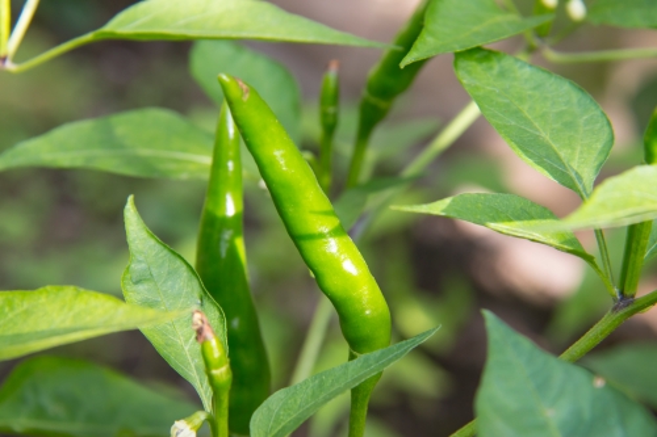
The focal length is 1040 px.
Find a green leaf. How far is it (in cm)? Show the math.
Location: (168, 294)
Opposite edges: (129, 200), (210, 410)
Size in the image = sqrt((210 - 129)^2 + (410 - 200)^2) = 225 px
True size: about 3.8 cm
Depth = focal length * true size / size in the image = 1040 * 3.8 / 225 = 17.6 cm
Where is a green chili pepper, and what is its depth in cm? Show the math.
Location: (314, 232)
Opposite edges: (225, 75), (362, 429)
Size in the image = sqrt((362 - 225)^2 + (429 - 75)^2) = 380 px
True size: about 6.5 cm
Depth = focal length * true size / size in the image = 1040 * 6.5 / 380 = 17.8 cm
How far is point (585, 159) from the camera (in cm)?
17.6
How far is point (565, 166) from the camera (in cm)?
17.6
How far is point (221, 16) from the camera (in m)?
0.193
